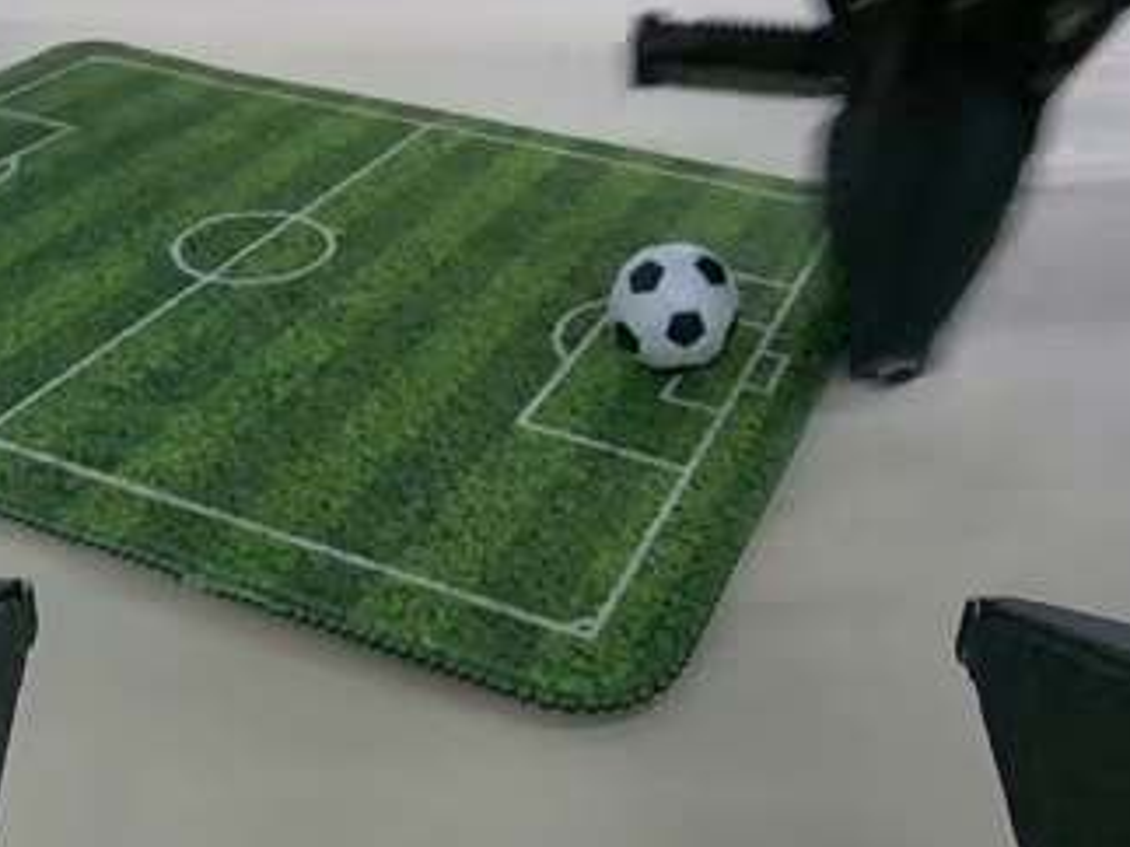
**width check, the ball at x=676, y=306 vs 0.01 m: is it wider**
Yes.

